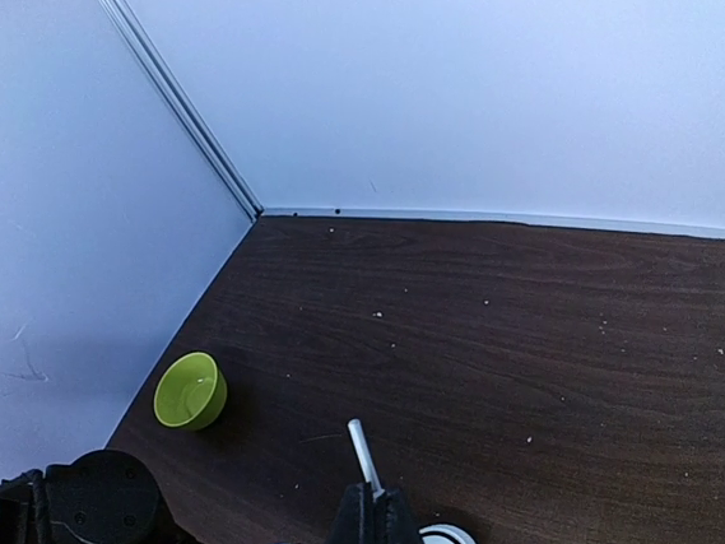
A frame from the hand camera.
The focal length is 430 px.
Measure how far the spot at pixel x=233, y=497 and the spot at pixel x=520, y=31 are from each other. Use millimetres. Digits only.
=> 610
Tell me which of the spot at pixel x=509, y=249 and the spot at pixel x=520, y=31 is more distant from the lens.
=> spot at pixel x=509, y=249
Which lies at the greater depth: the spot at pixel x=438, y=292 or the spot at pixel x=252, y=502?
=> spot at pixel x=438, y=292
